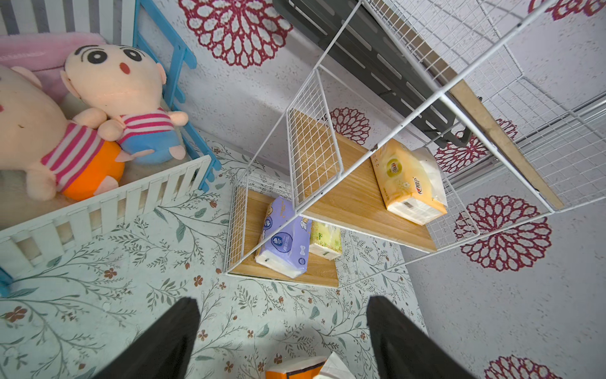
<question>Which border of the frame, left or right, lies nearest the crib seen at (98, 213)?</question>
<answer>left</answer>
<question>If the purple tissue pack seen at (282, 254) and the crib seen at (98, 213) swapped places, would the purple tissue pack seen at (282, 254) end up farther from the camera than it is now?</question>
<answer>no</answer>
<question>Drag the yellow-orange tissue pack seen at (407, 171) horizontally toward the nearest side edge of the frame. Which of its sides is at the back, left or right?</question>
<answer>left</answer>
<question>If the purple tissue pack seen at (282, 254)'s image x-coordinate (increasing rightward) were mistakenly reported using the crib seen at (98, 213)'s, would the value be too small or too large?</question>
<answer>too small</answer>
<question>A robot ignoring depth compares the image sizes of the crib seen at (98, 213) and the purple tissue pack seen at (282, 254). Would it overestimate or underestimate the true size of the crib seen at (98, 213) relative to the purple tissue pack seen at (282, 254)?</question>
<answer>overestimate</answer>
<question>From the viewpoint of someone standing in front of the camera but facing away from the lens, on which side, right or left, does the yellow-orange tissue pack seen at (407, 171) sit relative to the purple tissue pack seen at (282, 254)?</question>
<answer>right</answer>
